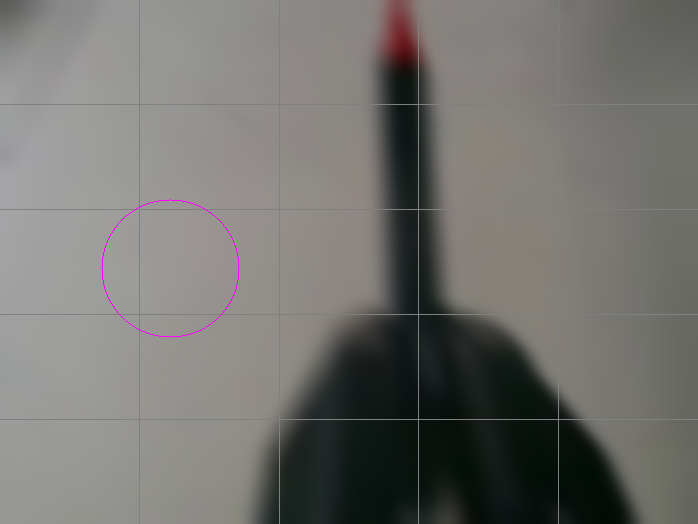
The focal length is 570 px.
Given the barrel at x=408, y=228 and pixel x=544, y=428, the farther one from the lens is the barrel at x=408, y=228.
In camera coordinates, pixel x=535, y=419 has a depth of 6.5 cm.
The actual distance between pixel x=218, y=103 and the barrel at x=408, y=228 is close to 14.2 cm.
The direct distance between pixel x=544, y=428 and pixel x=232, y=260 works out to 12.9 cm.
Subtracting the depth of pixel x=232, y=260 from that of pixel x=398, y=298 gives -8.6 cm.
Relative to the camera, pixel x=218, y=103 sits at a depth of 21.5 cm.
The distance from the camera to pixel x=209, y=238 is 18.4 cm.
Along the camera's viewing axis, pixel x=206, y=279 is 17.7 cm out.
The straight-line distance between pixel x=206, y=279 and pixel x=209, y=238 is 1.5 cm.
